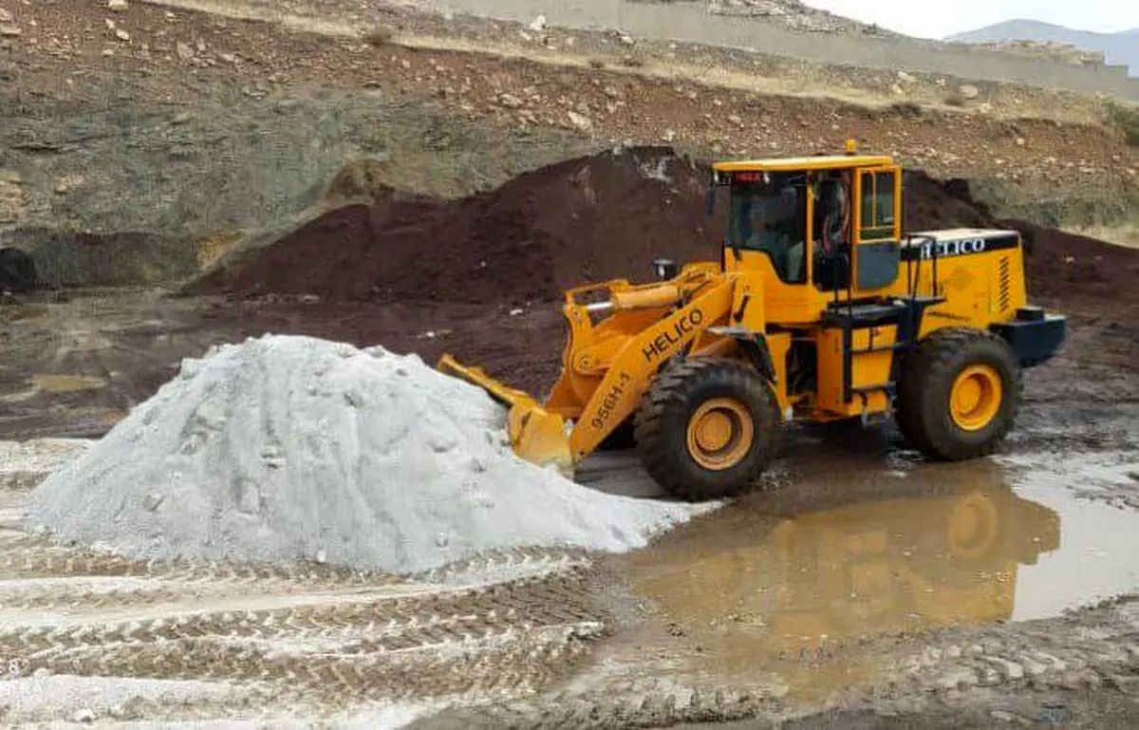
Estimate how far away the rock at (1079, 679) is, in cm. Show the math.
Edges: (1047, 683), (1104, 676)
Actual size: about 28.1 cm
Size in the image = sqrt((1104 - 1047)^2 + (683 - 676)^2) = 57 px
Focal length: about 1120 px
Depth = focal length * actual size / size in the image = 1120 * 28.1 / 57 = 552.1 cm
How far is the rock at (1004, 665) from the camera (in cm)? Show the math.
Edges: (987, 660), (1022, 666)
Actual size: about 17.8 cm
Size in the image = sqrt((1022 - 987)^2 + (666 - 660)^2) = 36 px
Depth = focal length * actual size / size in the image = 1120 * 17.8 / 36 = 553.8 cm
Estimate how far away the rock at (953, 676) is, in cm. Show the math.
Edges: (932, 681), (981, 677)
Actual size: about 24.3 cm
Size in the image = sqrt((981 - 932)^2 + (681 - 677)^2) = 49 px
Depth = focal length * actual size / size in the image = 1120 * 24.3 / 49 = 555.4 cm
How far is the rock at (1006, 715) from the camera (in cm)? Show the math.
Edges: (991, 712), (1021, 720)
Actual size: about 14.2 cm
Size in the image = sqrt((1021 - 991)^2 + (720 - 712)^2) = 31 px
Depth = focal length * actual size / size in the image = 1120 * 14.2 / 31 = 513.0 cm
